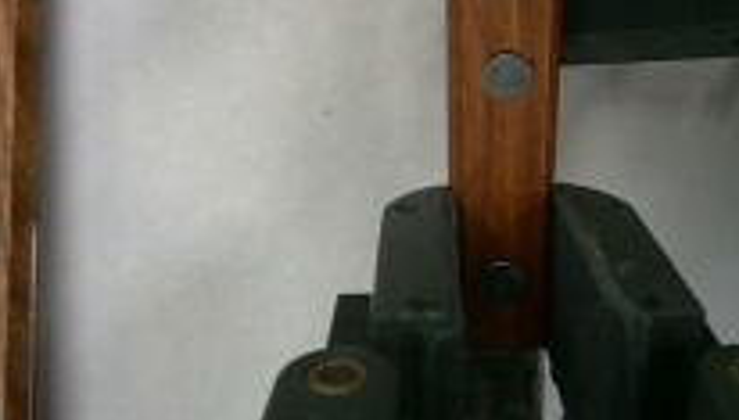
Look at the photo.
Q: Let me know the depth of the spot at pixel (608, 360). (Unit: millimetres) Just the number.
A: 71
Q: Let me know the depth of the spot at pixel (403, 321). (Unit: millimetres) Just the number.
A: 70
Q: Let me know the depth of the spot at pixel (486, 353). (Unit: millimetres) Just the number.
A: 93
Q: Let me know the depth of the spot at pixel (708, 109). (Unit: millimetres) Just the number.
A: 138
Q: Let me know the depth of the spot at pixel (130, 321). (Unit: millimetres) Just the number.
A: 137
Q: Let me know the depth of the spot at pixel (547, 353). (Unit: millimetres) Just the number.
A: 98
